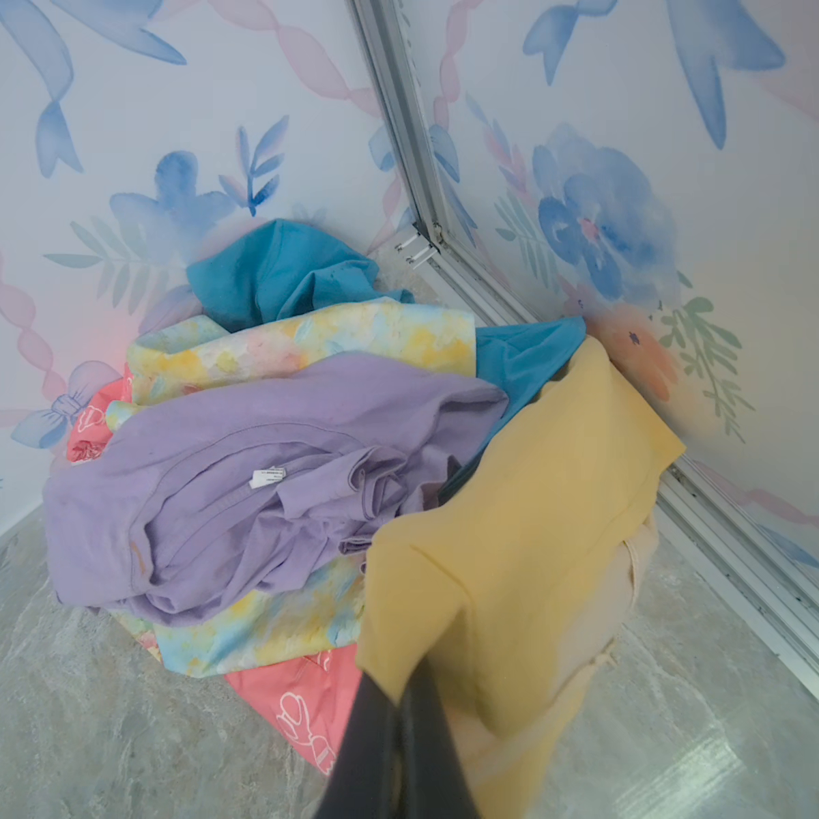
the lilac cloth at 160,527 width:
6.8 inches
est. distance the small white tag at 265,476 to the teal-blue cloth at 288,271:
10.1 inches
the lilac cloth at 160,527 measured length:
16.9 inches
